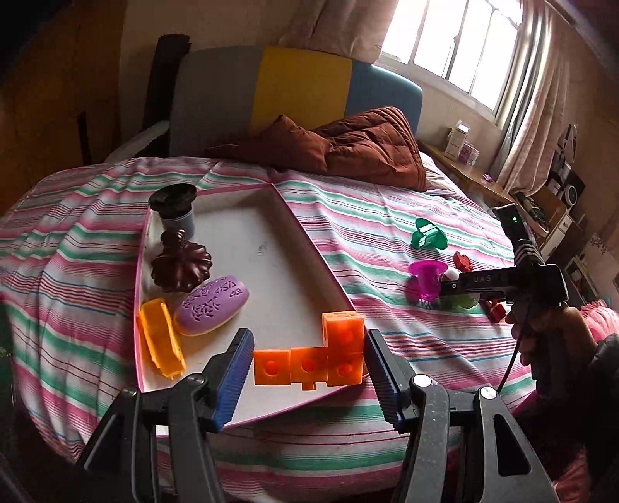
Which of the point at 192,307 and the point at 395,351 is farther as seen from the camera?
the point at 395,351

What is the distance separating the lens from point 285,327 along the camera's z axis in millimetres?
215

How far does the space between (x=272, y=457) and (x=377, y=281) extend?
0.229 m

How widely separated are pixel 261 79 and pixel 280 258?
0.883 m

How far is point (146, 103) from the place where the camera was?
0.714m

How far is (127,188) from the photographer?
13.12 inches

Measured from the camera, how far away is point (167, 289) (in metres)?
0.187

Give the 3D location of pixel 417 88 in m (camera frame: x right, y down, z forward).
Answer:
(0.518, -0.859, 0.785)

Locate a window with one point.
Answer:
[456,43]

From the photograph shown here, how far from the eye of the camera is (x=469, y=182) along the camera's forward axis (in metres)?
0.832

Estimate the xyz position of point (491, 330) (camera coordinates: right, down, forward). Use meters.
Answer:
(0.275, 0.089, 0.269)

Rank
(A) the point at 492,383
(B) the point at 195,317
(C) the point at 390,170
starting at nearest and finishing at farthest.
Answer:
(B) the point at 195,317 → (A) the point at 492,383 → (C) the point at 390,170

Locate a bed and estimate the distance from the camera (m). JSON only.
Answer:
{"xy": [387, 231], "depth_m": 0.381}

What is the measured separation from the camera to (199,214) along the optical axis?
0.308m

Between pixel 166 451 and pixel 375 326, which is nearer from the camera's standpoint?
pixel 166 451

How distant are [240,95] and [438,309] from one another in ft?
3.267

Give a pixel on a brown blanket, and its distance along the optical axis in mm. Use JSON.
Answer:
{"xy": [348, 151], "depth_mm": 459}

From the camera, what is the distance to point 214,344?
19.0 cm

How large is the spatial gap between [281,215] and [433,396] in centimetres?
29.2

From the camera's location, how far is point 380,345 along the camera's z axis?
0.099m

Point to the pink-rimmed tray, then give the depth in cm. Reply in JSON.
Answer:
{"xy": [301, 231], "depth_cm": 27.6}
